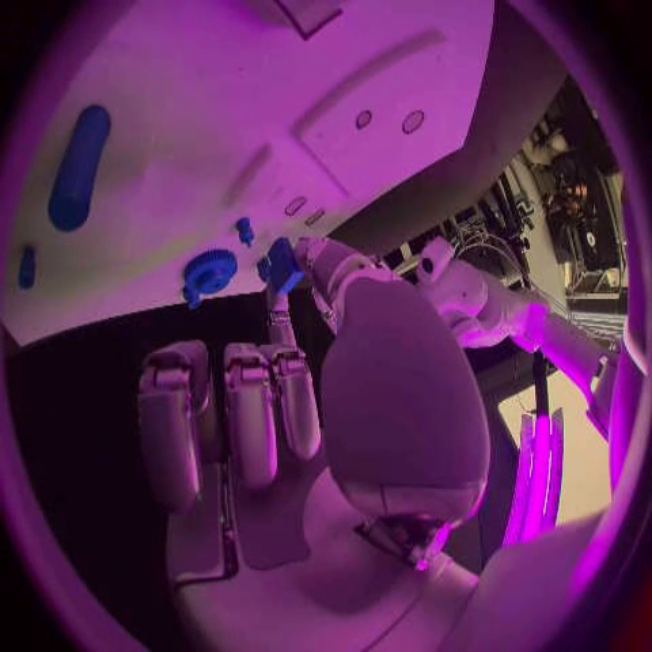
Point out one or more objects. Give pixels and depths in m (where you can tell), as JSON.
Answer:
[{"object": "small blue block", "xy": [283, 265]}, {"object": "blue gear", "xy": [207, 273], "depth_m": 0.165}]

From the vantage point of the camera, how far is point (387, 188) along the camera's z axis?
0.641ft

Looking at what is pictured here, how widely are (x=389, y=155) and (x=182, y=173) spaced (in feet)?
0.55

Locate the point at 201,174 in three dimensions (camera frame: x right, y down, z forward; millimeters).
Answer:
(-74, -75, 84)

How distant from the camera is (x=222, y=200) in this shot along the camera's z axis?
113 millimetres

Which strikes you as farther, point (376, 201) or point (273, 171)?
point (376, 201)

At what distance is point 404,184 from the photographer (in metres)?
0.20

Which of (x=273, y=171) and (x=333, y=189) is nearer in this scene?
(x=273, y=171)

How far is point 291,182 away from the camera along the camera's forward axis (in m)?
0.13

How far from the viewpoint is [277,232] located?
19.0 cm

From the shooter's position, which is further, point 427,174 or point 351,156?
point 427,174

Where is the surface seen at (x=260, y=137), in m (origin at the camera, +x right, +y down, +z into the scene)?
(-0.037, -0.092, 0.085)

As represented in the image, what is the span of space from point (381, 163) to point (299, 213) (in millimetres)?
90

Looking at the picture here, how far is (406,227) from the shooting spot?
390 millimetres

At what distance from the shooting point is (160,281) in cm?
14.4

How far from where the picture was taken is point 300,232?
20.6 centimetres

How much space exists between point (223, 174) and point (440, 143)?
213 millimetres

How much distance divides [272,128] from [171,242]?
0.11m
